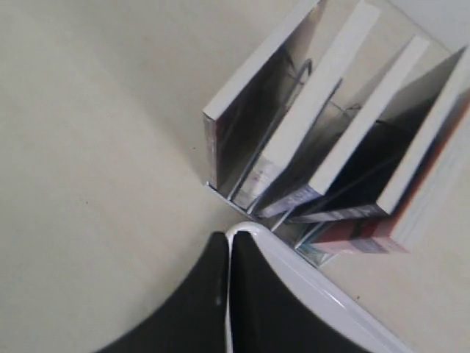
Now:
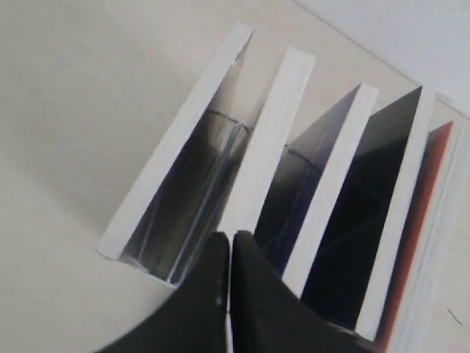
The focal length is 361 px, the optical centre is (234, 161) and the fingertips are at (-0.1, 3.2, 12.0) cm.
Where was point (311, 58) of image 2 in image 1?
[376, 10]
